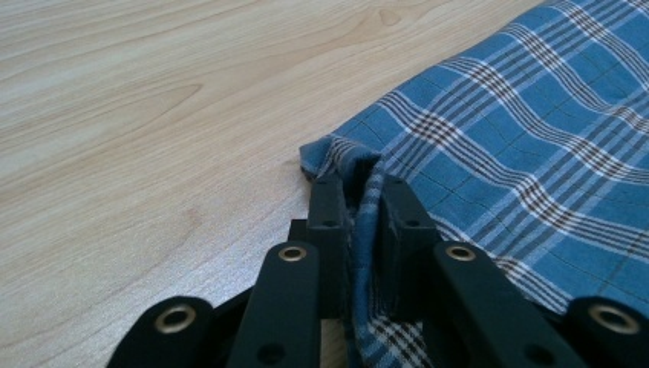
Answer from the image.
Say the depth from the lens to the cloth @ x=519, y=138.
12.2 cm
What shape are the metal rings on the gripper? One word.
Round
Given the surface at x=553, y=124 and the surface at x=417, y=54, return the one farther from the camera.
The surface at x=417, y=54
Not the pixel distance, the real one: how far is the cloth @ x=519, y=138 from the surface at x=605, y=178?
3.0 cm
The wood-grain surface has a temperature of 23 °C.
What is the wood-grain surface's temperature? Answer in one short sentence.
The wood-grain surface is at 23 °C.
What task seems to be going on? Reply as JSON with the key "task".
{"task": "gripping a cloth by its corner"}
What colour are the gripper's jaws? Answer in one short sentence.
The gripper's jaws are black.
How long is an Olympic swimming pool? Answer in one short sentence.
An Olympic swimming pool is 50 metres long.
